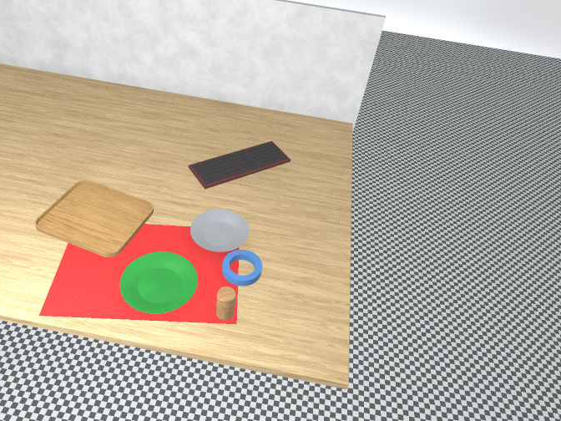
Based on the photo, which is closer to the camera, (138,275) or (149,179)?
(138,275)

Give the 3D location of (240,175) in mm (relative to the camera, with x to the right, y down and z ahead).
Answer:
(-144, -122, 1558)

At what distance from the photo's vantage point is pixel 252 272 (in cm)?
124.3

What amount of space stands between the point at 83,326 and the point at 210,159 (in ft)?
2.417

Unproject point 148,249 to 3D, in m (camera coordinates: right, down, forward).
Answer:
(-0.389, 0.114, 1.284)

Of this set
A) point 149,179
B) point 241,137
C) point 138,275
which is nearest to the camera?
point 138,275

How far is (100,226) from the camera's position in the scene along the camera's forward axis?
131.8 centimetres

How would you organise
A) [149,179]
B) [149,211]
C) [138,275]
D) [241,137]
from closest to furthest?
[138,275]
[149,211]
[149,179]
[241,137]

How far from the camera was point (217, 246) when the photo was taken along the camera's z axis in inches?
51.88

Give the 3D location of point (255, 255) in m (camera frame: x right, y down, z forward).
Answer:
(-0.073, 0.131, 1.290)

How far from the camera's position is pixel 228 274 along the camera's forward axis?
1.228 m

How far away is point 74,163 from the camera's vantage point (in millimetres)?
1513

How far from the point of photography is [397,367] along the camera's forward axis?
2121mm

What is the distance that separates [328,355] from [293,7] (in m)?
1.216

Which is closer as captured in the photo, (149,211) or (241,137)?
(149,211)

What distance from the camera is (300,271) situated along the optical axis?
1.300 meters

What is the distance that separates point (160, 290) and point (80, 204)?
43.1 centimetres

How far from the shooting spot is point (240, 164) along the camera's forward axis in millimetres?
1597

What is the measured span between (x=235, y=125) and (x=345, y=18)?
0.575m

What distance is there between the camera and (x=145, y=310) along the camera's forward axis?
1.117 meters

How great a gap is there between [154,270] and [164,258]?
0.043 m

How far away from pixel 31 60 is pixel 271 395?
5.935 ft

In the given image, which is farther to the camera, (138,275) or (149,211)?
(149,211)
